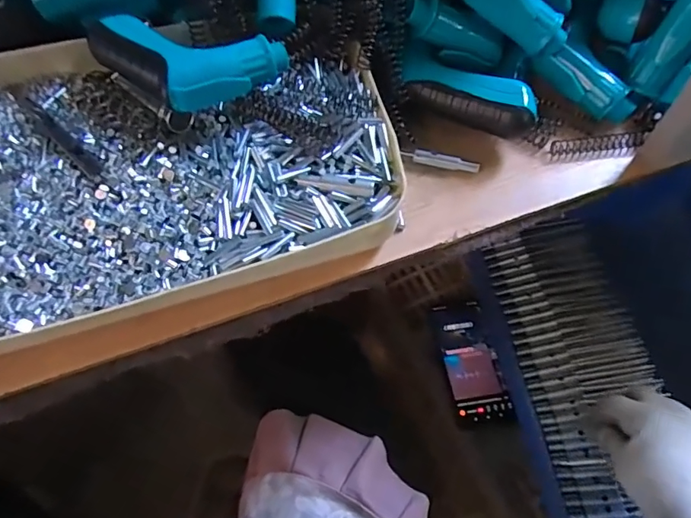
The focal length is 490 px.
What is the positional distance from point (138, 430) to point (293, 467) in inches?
27.43

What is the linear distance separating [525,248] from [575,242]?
59 mm

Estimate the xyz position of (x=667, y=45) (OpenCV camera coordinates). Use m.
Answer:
(0.241, -0.161, 0.367)

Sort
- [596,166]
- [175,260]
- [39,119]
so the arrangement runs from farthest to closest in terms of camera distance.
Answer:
[596,166], [39,119], [175,260]

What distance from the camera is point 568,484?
0.491m

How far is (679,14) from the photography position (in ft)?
1.174

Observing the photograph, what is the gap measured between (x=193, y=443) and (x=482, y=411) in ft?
2.450

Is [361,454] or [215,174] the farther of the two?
[361,454]

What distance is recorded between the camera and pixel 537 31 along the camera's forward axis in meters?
0.355

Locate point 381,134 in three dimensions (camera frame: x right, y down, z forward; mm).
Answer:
(25, -88, 341)

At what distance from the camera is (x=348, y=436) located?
45.2 cm

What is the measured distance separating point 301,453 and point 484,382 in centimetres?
27.8

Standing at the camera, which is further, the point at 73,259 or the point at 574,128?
the point at 574,128

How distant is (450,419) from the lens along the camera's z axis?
2.011ft

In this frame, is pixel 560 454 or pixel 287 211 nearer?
pixel 287 211

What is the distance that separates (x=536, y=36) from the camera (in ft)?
1.173

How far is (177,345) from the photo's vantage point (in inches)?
13.01

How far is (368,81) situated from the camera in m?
0.364

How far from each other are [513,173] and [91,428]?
0.907 metres

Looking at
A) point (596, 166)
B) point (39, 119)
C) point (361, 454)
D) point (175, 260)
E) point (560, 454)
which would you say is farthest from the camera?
point (560, 454)

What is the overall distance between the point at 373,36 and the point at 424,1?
0.155 feet

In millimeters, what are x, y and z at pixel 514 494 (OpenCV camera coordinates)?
(193, 268, 560)

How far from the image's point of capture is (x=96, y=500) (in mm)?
975
